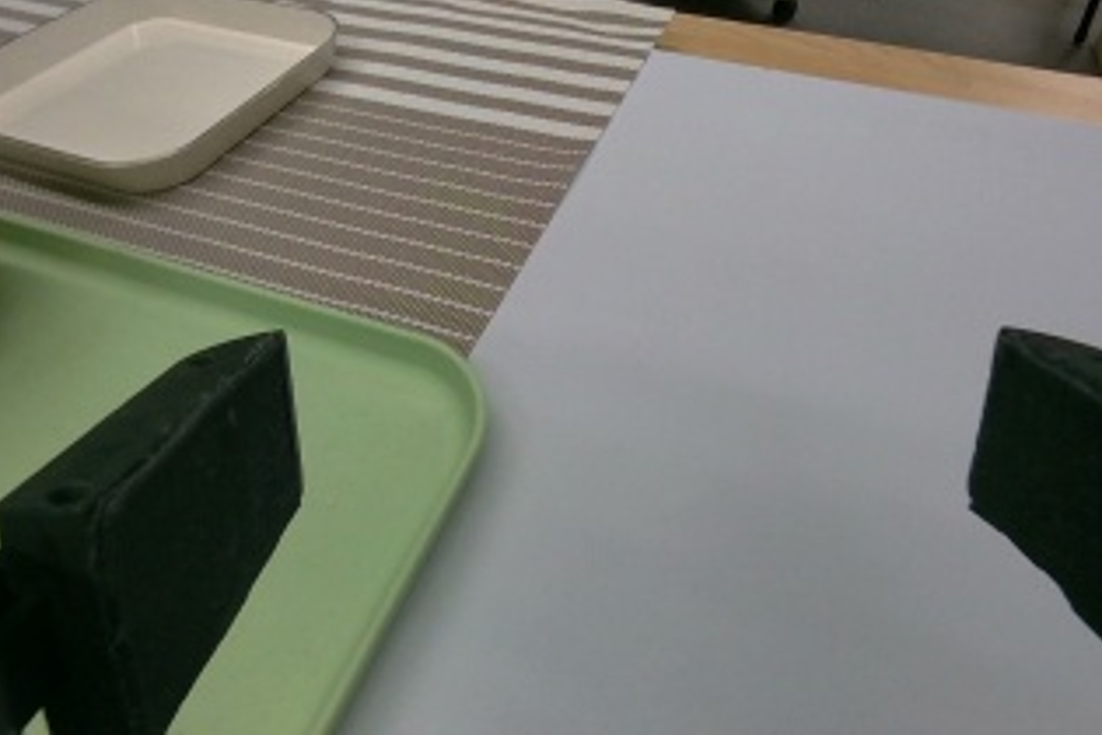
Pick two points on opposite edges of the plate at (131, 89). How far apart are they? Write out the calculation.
Actual size ≈ 15.6 cm
Opposite edges: (5, 157), (299, 10)
Size in the image = √((299 − 5)² + (157 − 10)²) = 329 px
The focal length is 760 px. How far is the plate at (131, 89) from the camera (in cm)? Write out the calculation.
Depth = focal length × actual size / size in the image = 760 × 15.6 / 329 = 36.0 cm
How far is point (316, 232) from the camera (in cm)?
29.1
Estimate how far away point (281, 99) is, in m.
0.351
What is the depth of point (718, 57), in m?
0.407
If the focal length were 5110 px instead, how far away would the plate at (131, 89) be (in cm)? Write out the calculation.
Depth = focal length × actual size / size in the image = 5110 × 15.6 / 329 = 242.3 cm
